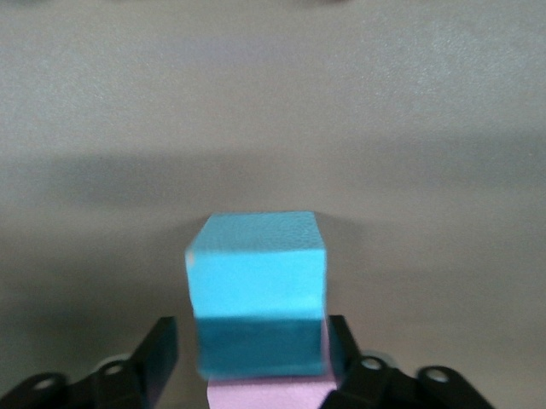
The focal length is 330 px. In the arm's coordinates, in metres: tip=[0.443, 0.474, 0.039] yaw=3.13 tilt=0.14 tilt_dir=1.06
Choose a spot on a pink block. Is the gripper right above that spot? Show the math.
Pink block: at (299, 392)
Where the gripper would land: (253, 325)
Error right in the image: about 0.022 m
Error up in the image: about -0.018 m
Image right, in the arm's axes = (cos(yaw), sin(yaw)) = (cos(3.13), sin(3.13)) = (-1.000, 0.012)
Image up, in the arm's axes = (-sin(yaw), cos(yaw)) = (-0.012, -1.000)
Move = error right * image right + error up * image up = 0.022 * (-1.000, 0.012) + (-0.018) * (-0.012, -1.000) = (-0.022, 0.018) m
Target = tip + move = (0.443, 0.474) + (-0.022, 0.018) = (0.421, 0.492) m
Length of the move = sqrt((-0.022)^2 + 0.018^2) = 0.028 m
Lined up (within 0.02 m)? 0.028 >= 0.02, so no
